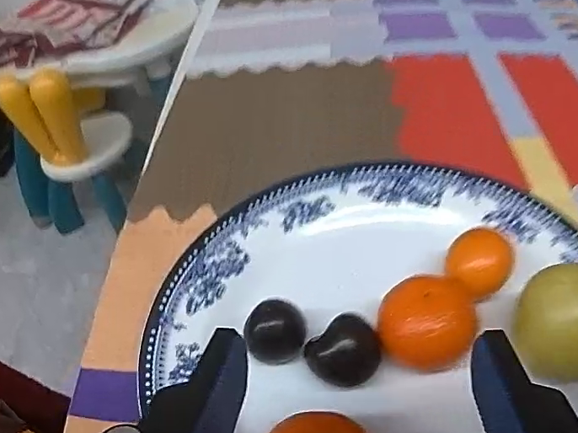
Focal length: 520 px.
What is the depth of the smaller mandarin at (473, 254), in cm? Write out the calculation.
Actual span ≈ 2.9 cm
Edge pixels: (454, 240), (506, 280)
Span in pixels = sqrt((506 - 454)^2 + (280 - 240)^2) = 66 px
Distance from the camera = focal length * actual span / span in pixels = 520 * 2.9 / 66 = 22.8 cm
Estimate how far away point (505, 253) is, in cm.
22.0
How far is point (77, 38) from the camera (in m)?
1.04
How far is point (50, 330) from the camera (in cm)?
105.5
